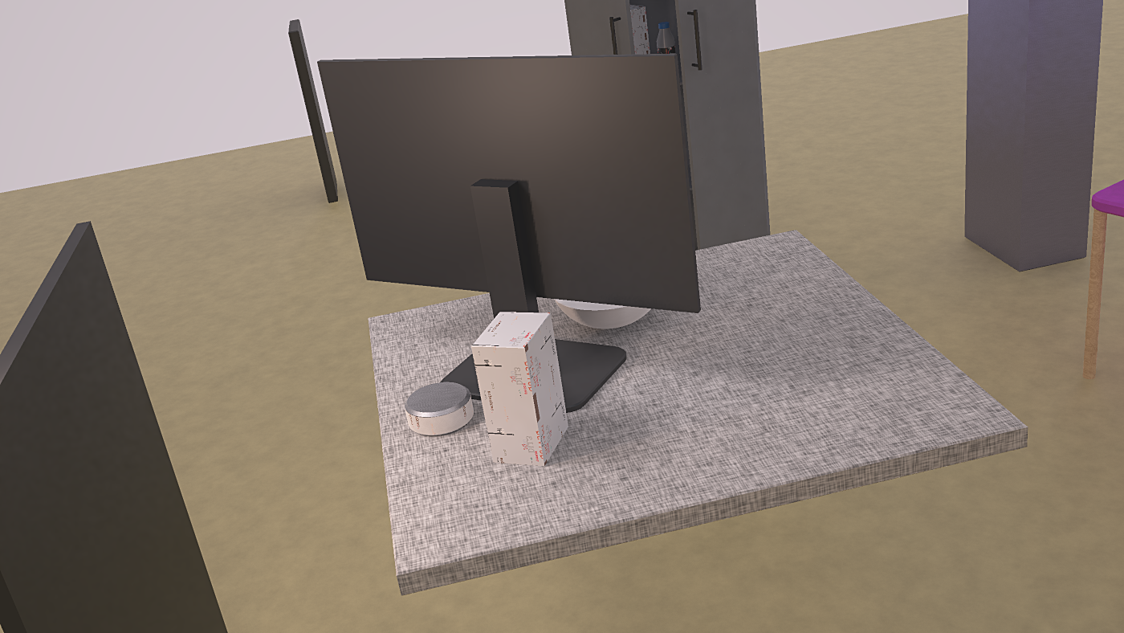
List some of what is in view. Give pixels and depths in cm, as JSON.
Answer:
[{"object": "box", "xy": [520, 387], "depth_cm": 128.8}, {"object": "can", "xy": [439, 409], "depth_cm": 141.5}]

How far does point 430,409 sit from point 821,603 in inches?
41.76

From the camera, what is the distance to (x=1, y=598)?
109.0cm

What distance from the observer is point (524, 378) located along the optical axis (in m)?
1.280

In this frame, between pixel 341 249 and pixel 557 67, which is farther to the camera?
pixel 341 249

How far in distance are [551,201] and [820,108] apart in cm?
388.5

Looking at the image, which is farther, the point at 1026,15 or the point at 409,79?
the point at 1026,15

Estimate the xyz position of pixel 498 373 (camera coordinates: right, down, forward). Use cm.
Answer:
(-7.3, 6.5, 128.9)

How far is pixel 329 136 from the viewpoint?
18.838 feet

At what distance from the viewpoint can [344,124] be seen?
150.2 centimetres

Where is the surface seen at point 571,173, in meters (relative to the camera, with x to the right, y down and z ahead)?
(0.011, -0.172, 1.365)

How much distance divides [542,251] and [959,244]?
7.991 feet

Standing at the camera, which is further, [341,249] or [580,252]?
[341,249]

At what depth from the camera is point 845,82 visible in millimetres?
5357

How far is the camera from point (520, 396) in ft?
4.242

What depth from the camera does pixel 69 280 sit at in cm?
149.0

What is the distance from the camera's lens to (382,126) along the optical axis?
1472mm

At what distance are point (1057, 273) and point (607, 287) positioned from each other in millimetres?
2286
